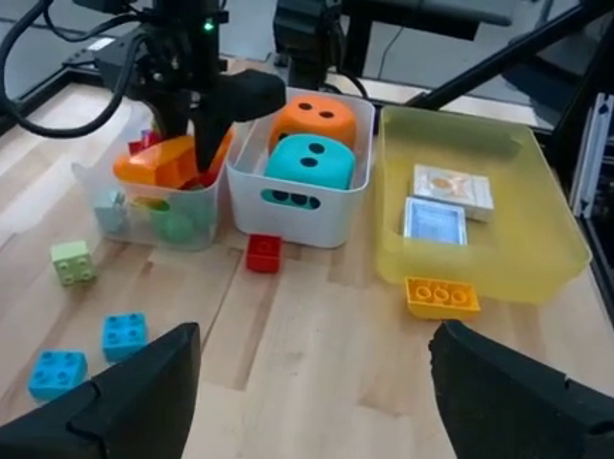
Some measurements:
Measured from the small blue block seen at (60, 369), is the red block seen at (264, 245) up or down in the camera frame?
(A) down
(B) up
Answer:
(B)
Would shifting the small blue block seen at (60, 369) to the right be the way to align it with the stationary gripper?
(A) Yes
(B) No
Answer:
(A)
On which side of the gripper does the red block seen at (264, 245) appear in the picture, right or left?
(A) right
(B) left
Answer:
(B)
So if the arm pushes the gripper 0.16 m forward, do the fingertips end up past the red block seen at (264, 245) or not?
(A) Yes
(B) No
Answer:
(B)
